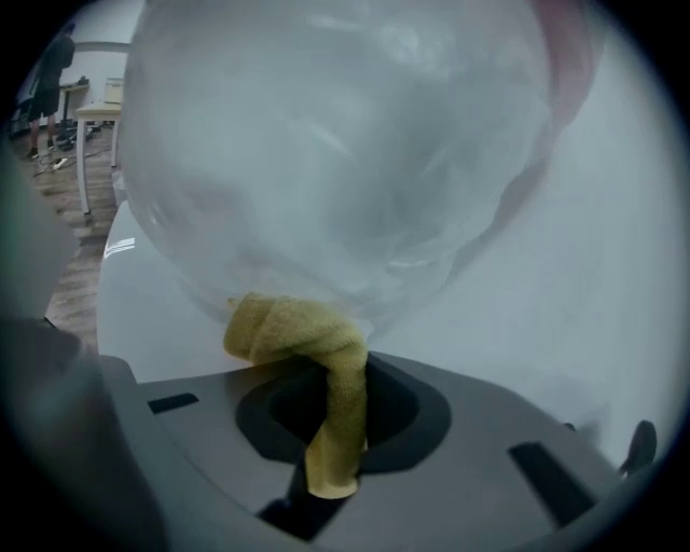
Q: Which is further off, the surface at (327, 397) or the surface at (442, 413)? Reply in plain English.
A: Farther: the surface at (327, 397)
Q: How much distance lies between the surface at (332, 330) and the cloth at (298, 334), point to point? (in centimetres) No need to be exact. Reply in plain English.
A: Roughly 2 centimeters.
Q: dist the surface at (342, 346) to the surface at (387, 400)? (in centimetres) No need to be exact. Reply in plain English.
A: 4 centimeters
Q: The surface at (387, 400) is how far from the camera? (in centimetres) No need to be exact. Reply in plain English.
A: Approximately 7 centimeters.
